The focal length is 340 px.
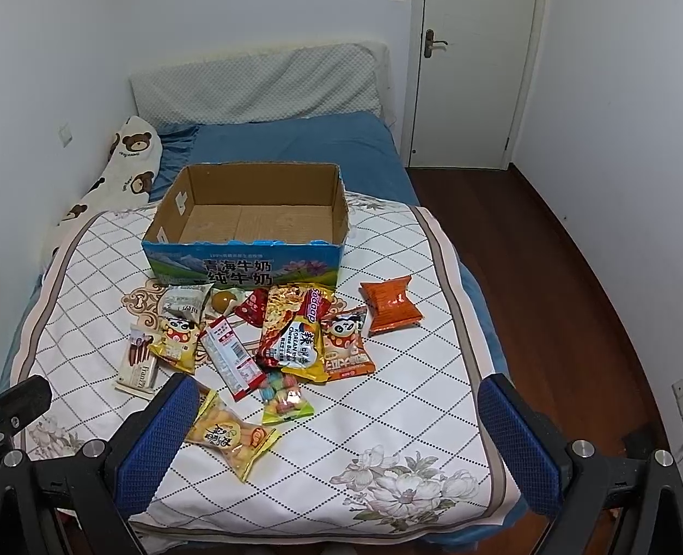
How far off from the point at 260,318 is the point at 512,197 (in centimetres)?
206.6

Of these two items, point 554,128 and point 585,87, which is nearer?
point 585,87

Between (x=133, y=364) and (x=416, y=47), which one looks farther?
(x=416, y=47)

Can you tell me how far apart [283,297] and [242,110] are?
1.66 m

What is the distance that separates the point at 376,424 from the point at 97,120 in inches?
73.94

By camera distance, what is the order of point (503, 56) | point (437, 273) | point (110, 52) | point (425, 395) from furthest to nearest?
point (503, 56) > point (110, 52) > point (437, 273) > point (425, 395)

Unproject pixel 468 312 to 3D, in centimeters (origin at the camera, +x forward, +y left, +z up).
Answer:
(55.8, -22.2, -6.1)

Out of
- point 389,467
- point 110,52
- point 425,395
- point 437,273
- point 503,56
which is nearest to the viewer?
point 389,467

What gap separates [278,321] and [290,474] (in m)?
0.23

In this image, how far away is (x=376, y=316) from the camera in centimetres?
52.6

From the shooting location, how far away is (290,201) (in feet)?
2.36

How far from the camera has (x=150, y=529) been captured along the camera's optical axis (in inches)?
13.18

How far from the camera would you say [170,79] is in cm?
155.3

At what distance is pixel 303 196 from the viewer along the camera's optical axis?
710 mm

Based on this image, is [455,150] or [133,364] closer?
[133,364]

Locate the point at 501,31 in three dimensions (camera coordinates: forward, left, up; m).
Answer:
(1.469, -0.975, 1.491)

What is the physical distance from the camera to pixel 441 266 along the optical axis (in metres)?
0.64

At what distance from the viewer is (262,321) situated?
513mm

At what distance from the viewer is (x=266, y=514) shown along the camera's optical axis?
0.34 m

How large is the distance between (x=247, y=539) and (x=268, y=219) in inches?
23.62

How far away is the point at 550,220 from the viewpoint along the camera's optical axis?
6.066ft

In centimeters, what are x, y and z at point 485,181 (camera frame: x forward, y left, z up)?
(213.0, -100.2, 66.6)

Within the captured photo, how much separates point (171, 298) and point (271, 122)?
154.8 cm
